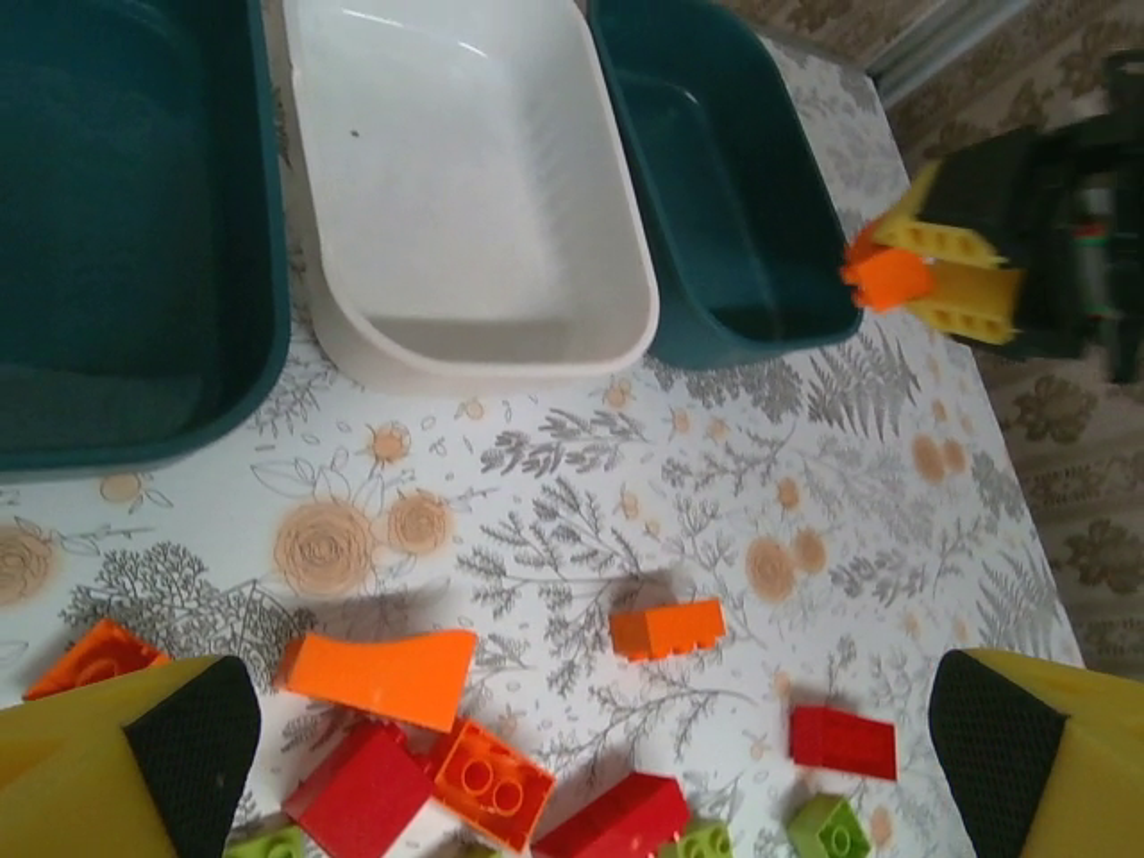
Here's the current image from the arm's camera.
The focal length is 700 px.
What is the length of the orange brick at pixel (667, 628) at its widest or tallest, whichever is longer? Answer in centimetres. -> 5.7 centimetres
Please work out how wide the orange brick at pixel (667, 628) is. Answer in centimetres. -> 2.4 centimetres
Compute the depth of the orange brick at pixel (667, 628) in camera coordinates. Answer in centimetres. -> 32.9 centimetres
